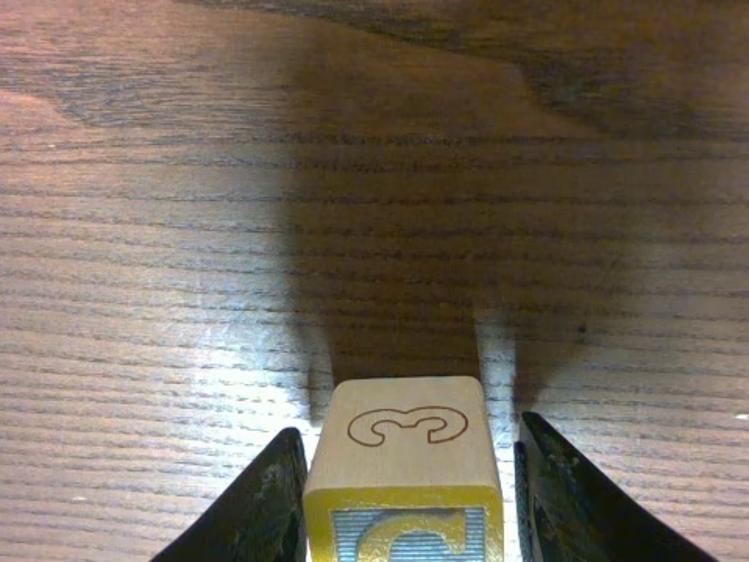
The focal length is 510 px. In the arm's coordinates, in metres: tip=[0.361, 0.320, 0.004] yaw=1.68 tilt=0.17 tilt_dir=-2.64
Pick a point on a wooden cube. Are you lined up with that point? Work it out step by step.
Wooden cube: at (403, 453)
Spot straight below the gripper: (396, 464)
Gap right in the picture ≈ 0.002 m
Gap up in the picture ≈ 0.012 m
Picture right, in the arm's axes = (cos(yaw), sin(yaw)) = (cos(1.68), sin(1.68)) = (-0.109, 0.994)
Picture up, in the arm's axes = (-sin(yaw), cos(yaw)) = (-0.994, -0.109)
Move = gap right · picture right + gap up · picture up = 0.002 · (-0.109, 0.994) + 0.012 · (-0.994, -0.109) = (-0.012, 0.001) m
New position = tip + move = (0.361, 0.320) + (-0.012, 0.001) = (0.349, 0.321) m
Distance to move = √((-0.012)² + 0.001²) = 0.012 m
Lined up (within 0.02 m)? 0.012 < 0.02, so yes
